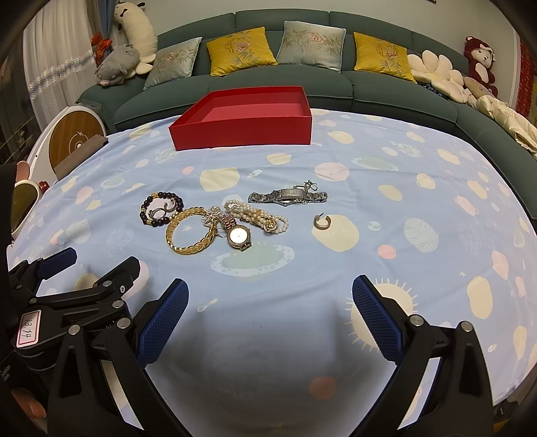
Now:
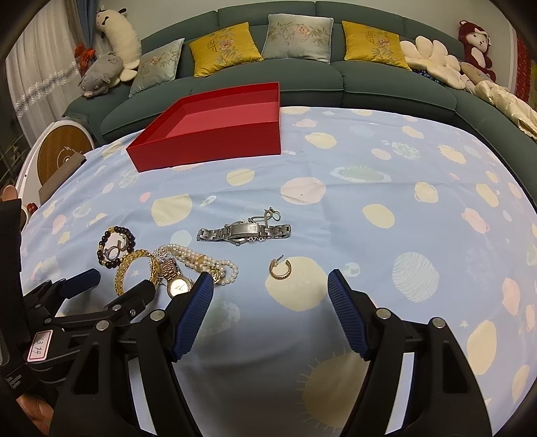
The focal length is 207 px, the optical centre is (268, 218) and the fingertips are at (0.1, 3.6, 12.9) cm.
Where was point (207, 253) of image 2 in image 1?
[262, 209]
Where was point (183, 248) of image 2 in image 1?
[242, 204]
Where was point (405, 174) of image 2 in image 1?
[409, 167]
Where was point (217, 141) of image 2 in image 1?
[258, 128]
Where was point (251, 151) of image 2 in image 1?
[285, 140]
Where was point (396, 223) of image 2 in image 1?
[404, 199]
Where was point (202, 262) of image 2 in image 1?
[259, 215]
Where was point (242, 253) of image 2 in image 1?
[289, 212]
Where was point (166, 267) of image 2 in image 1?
[226, 219]
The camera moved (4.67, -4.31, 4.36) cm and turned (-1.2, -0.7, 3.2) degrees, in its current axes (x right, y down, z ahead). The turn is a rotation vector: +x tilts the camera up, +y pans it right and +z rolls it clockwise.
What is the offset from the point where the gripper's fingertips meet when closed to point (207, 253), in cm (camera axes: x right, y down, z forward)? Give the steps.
In image 1: (262, 209)
Lens distortion: small
With the camera's turn undone = (262, 209) rotated by (1.2, 0.7, -3.2) degrees = (264, 205)
Disparity in x = 264 - 207 = 57 px
Pixels from centre = 264 - 268 = -4 px
Depth = (focal length * move right - pixels from centre * move ahead) / disparity = (207 * 4.67 - (-4) * 4.36) / 57 = (966.69 - (-17.44)) / 57 = 984.13 / 57 = 17.3 cm
Right of the camera: about -5.4 cm
Down from the camera: about 3.1 cm
From the fingertips = (right, down, depth) - fingertips = (-5.4, 3.1, 17.3) - (0.1, 3.6, 12.9) = (-5.5, -0.5, 4.4) cm
Between the fingers? no
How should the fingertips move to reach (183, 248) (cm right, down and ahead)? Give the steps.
In image 1: (242, 204)
Lens distortion: too large to triangulate
Depth by eye: about 16.3 cm
Right of the camera: about -7.2 cm
Down from the camera: about 2.6 cm
From the fingertips = (right, down, depth) - fingertips = (-7.2, 2.6, 16.3) - (0.1, 3.6, 12.9) = (-7.3, -1.0, 3.4) cm
Between the fingers? no
